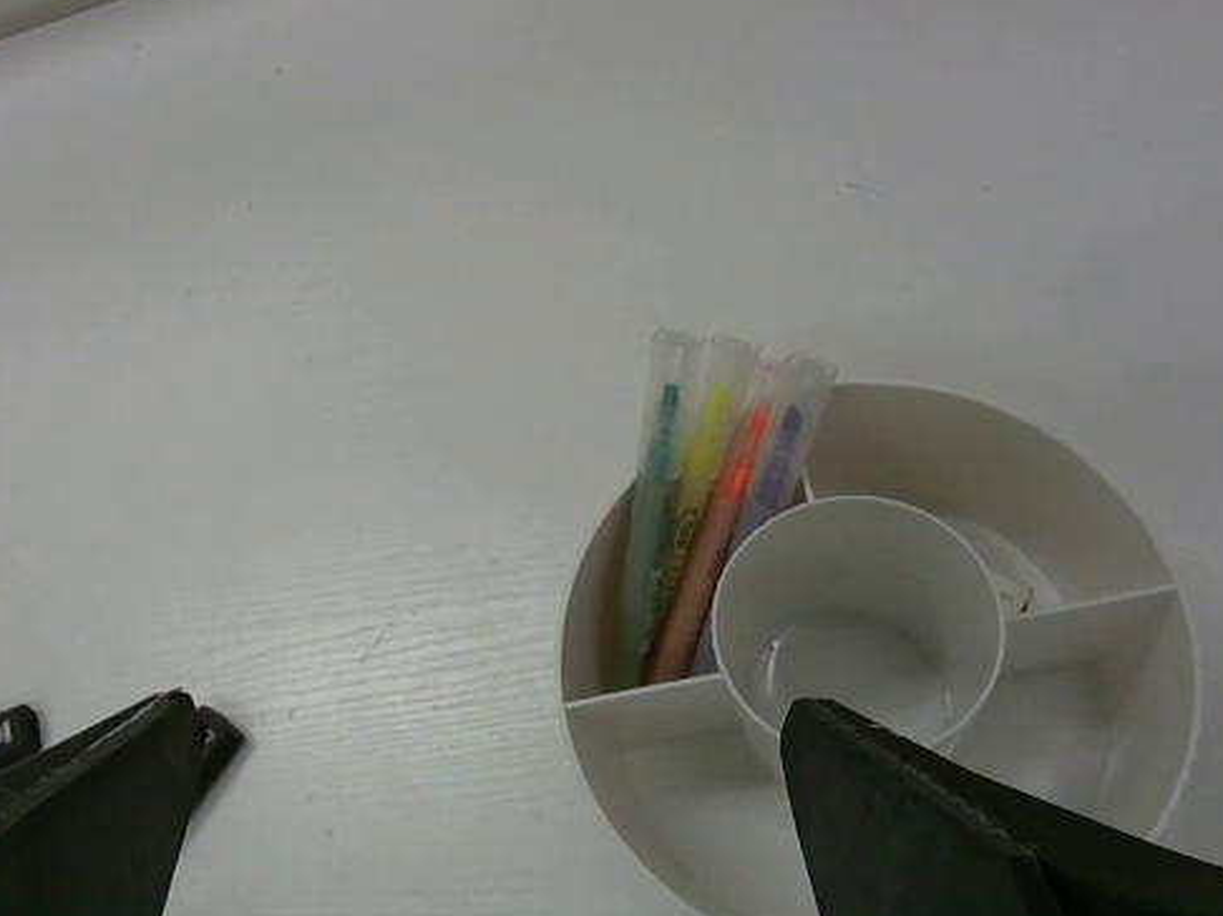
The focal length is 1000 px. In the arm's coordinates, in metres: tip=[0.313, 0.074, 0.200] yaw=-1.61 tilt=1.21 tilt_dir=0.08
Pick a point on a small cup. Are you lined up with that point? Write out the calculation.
Small cup: at (861, 625)
Where the gripper would land if it went straight down: (645, 817)
Error right in the picture ~ 0.066 m
Error up in the picture ~ 0.060 m
Picture right, in the arm's axes = (cos(yaw), sin(yaw)) = (cos(-1.61), sin(-1.61)) = (-0.039, -0.999)
Picture up, in the arm's axes = (-sin(yaw), cos(yaw)) = (0.999, -0.039)
Move = error right * picture right + error up * picture up = 0.066 * (-0.039, -0.999) + 0.060 * (0.999, -0.039) = (0.057, -0.068) m
New position = tip + move = (0.313, 0.074) + (0.057, -0.068) = (0.370, 0.006) m
Distance to move = sqrt(0.057**2 + (-0.068)**2) = 0.089 m
Lined up (within 0.02 m)? 0.089 >= 0.02, so no
